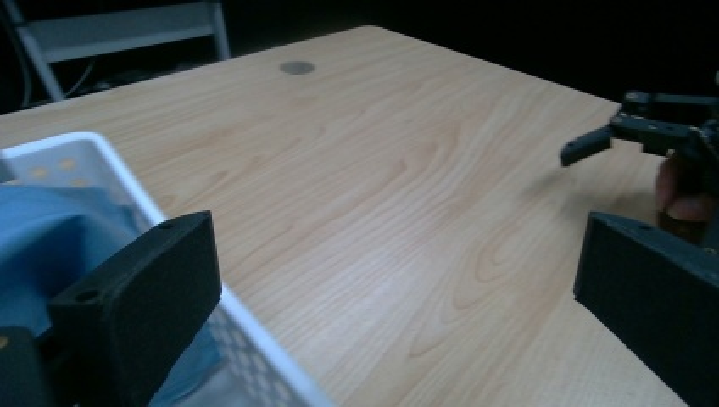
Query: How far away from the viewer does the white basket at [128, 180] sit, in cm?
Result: The depth is 18.9cm.
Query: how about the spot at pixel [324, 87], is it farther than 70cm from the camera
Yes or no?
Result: No.
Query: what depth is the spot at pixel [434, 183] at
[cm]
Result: 33.0cm or so.
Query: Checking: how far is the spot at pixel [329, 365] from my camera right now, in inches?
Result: Roughly 7.8in.
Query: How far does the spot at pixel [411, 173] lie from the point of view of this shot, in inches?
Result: 13.4in from the camera.
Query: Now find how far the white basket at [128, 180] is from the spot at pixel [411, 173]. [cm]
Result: Approximately 22.5cm.
